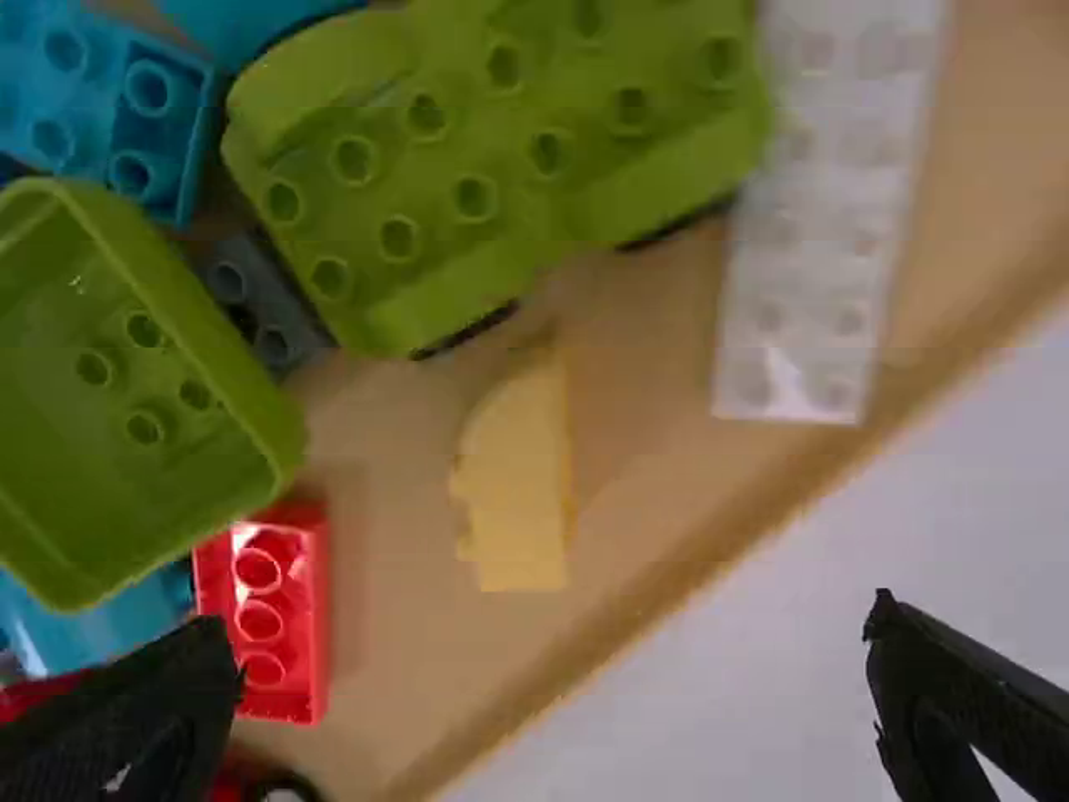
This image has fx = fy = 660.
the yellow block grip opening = 2.6 centimetres
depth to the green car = 12.2 centimetres
